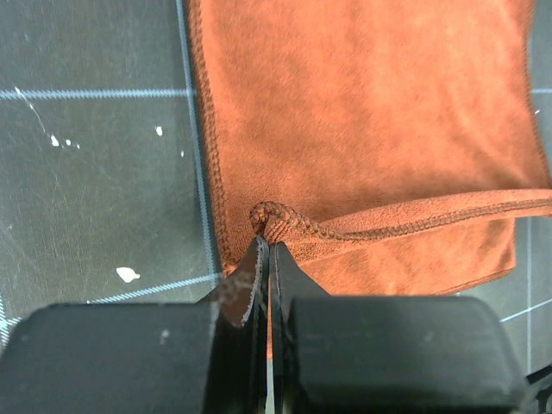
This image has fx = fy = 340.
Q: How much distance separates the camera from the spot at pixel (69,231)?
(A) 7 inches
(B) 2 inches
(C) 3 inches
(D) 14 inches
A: A
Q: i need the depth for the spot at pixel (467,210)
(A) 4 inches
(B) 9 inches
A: B
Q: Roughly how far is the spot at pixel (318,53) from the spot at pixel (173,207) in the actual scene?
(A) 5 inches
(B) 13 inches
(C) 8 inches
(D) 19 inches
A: A
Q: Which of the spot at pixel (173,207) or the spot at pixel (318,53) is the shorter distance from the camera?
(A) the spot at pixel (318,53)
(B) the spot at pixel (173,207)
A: B
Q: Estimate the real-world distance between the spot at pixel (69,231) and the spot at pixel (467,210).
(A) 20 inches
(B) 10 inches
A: B
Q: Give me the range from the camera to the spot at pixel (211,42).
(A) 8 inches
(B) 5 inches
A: A
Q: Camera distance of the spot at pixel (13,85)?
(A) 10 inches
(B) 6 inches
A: B
